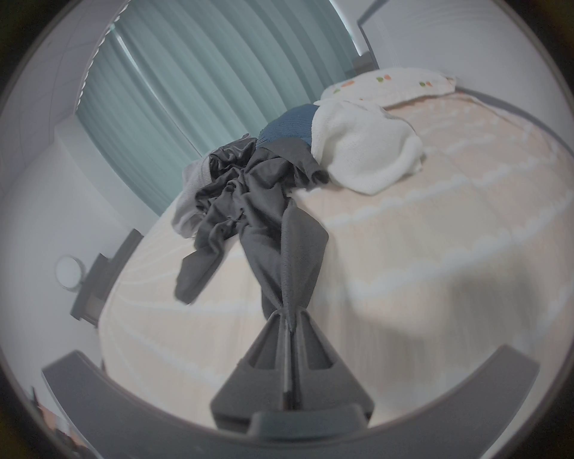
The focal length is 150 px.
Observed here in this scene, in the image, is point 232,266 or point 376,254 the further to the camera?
point 232,266

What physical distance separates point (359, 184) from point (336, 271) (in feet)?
0.332

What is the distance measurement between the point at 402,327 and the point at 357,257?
0.063m

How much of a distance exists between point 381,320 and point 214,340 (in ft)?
0.515

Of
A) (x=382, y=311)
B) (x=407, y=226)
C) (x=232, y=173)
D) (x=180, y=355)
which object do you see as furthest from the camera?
(x=232, y=173)

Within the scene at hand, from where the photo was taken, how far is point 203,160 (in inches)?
12.18

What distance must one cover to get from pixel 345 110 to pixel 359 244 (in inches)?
5.67

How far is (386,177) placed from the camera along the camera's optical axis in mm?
146

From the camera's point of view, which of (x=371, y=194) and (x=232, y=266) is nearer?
(x=371, y=194)

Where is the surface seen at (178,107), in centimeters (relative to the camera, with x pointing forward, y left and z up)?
(104.6, 104.4, 117.9)

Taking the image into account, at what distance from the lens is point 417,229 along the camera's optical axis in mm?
105

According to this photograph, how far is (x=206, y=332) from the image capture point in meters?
0.143

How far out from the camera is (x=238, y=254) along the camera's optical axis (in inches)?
8.12

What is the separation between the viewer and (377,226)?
12.8 centimetres

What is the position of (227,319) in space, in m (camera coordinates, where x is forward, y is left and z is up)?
(0.142, 0.062, -0.094)

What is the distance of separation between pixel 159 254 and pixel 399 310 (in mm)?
624

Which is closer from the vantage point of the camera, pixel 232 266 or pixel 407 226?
pixel 407 226

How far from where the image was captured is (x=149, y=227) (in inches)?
82.48

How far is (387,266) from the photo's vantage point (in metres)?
0.102

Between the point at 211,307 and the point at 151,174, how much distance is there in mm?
2467

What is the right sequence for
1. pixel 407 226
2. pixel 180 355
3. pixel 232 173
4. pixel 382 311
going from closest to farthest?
1. pixel 382 311
2. pixel 407 226
3. pixel 180 355
4. pixel 232 173

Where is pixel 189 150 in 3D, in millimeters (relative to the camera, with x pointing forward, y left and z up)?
(1396, 1048, 860)

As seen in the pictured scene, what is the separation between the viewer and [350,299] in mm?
102
